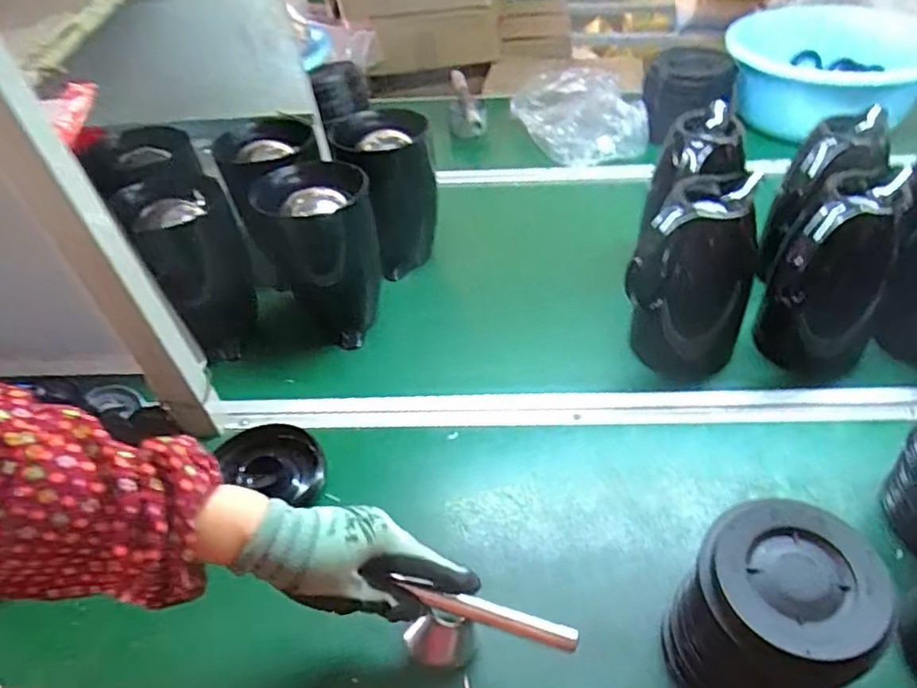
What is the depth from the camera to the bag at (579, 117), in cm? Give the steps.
Opposite edges: (511, 115), (647, 115)
True span across the view ≈ 25.0 cm
Span in the image = 647 - 511 = 136 px
Focal length ≈ 600 px
Distance from the camera = focal length · true span / span in the image = 600 · 25.0 / 136 = 110.3 cm
